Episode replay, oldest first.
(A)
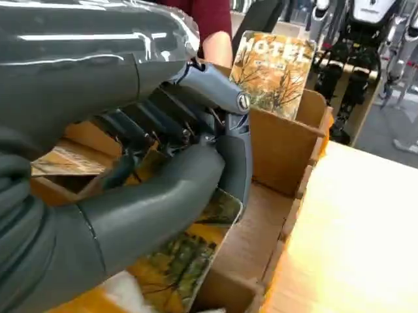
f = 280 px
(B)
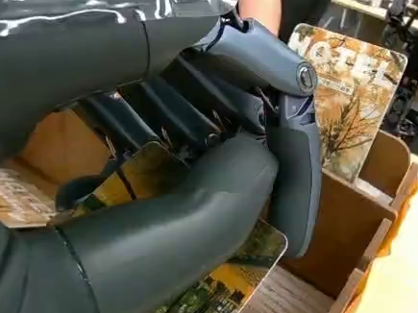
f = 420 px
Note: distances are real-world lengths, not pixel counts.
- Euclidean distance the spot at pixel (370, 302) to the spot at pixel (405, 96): 192.6 cm
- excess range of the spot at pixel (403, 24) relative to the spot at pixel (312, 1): 101.9 cm
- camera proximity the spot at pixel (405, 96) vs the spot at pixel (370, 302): the spot at pixel (370, 302)
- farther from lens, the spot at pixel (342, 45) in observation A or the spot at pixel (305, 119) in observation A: the spot at pixel (342, 45) in observation A
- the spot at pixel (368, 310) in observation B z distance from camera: 25.0 cm
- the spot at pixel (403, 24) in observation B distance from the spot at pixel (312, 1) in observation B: 126.7 cm
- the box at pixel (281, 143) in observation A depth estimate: 20.2 cm
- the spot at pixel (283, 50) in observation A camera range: 20.4 cm
